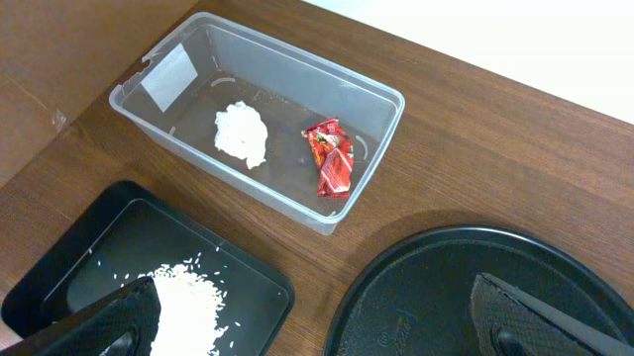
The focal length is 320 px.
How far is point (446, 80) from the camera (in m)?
0.52
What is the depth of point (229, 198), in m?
0.43
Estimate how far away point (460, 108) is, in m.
0.49
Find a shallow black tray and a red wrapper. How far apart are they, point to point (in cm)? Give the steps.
Shallow black tray: pixel (131, 235), depth ≈ 40.0 cm
Red wrapper: pixel (329, 139), depth ≈ 42.8 cm
Difference across the image ≈ 27.8 cm
Depth difference = 42.8 - 40.0 = 2.8 cm
Total distance = √(difference across the image² + depth difference²) = √(27.8² + 2.8²) = 27.9 cm
